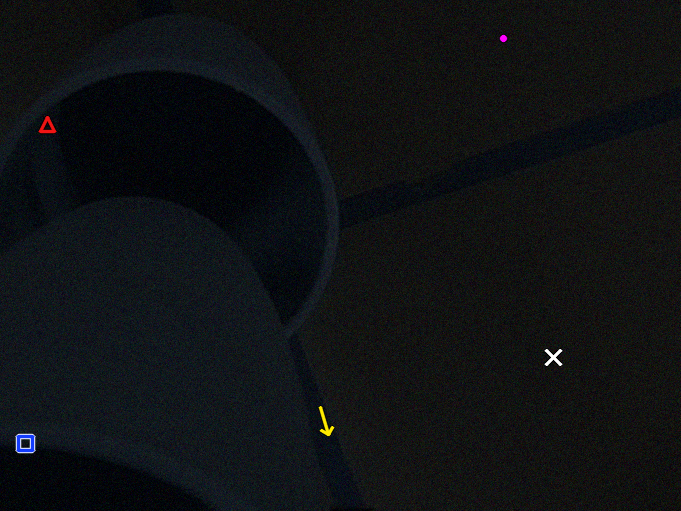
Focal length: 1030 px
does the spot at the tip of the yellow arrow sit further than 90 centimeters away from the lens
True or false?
False.
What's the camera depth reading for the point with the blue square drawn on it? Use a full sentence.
By my estimate, the point with the blue square drawn on it is 11.8 centimeters from the camera.
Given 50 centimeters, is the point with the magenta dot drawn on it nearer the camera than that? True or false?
True.
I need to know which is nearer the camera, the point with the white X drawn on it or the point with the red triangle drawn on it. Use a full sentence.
Of the two, the point with the white X drawn on it and the point with the red triangle drawn on it, the one nearest the camera is the point with the red triangle drawn on it.
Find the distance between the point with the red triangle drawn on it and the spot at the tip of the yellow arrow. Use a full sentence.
The distance of the point with the red triangle drawn on it from the spot at the tip of the yellow arrow is about 17.3 centimeters.
